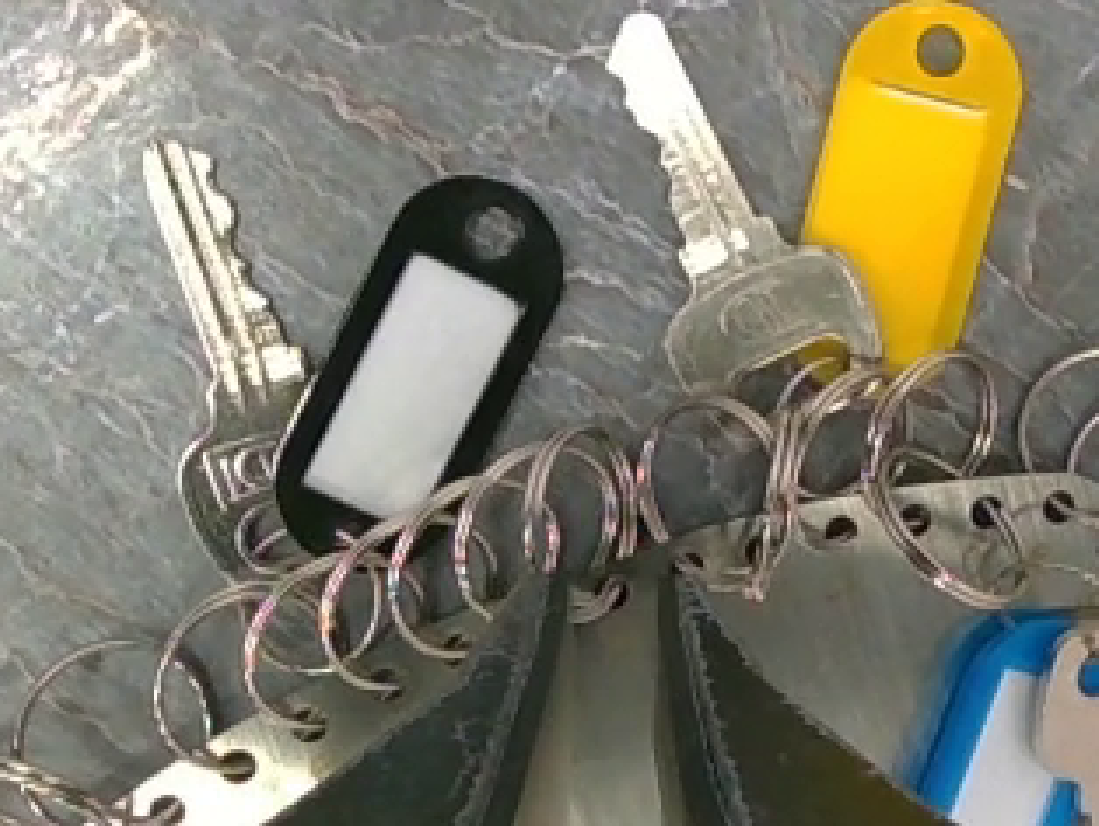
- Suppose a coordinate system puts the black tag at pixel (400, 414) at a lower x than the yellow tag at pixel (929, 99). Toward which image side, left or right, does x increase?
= right
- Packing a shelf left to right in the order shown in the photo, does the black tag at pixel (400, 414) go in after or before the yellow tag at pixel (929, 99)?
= before
